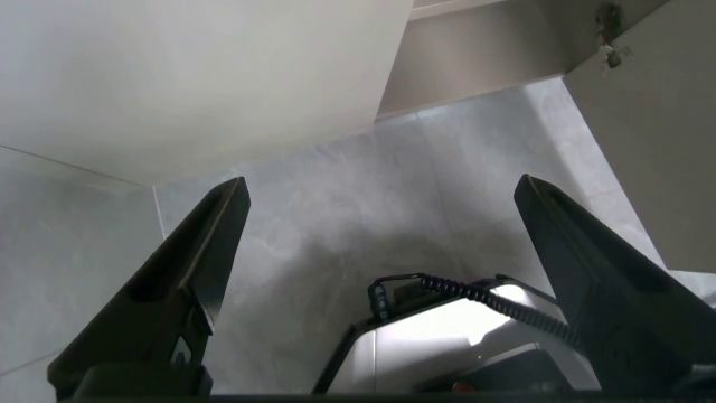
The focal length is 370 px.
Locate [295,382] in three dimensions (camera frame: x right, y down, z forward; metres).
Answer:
(-0.124, 0.352, 0.721)

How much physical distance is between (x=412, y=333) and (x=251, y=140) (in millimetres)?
366

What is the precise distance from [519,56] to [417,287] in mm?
468

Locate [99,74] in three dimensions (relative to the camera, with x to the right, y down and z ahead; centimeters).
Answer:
(-20.2, -10.3, 27.8)

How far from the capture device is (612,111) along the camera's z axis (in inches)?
23.86

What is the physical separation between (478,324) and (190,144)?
46.3 cm

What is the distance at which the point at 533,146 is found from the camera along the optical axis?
2.548 ft

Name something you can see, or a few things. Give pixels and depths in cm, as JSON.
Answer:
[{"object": "floor", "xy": [449, 168], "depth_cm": 75.9}]

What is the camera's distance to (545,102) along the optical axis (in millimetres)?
786

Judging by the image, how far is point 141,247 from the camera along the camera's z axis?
0.620 metres

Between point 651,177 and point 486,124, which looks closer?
point 651,177

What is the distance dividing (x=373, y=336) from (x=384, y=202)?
304 mm

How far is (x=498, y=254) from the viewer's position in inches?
29.84

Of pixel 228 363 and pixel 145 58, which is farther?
pixel 228 363

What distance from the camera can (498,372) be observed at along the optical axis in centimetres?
51.9

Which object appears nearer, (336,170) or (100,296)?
(100,296)

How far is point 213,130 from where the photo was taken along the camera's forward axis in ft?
1.509

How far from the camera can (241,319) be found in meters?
0.709
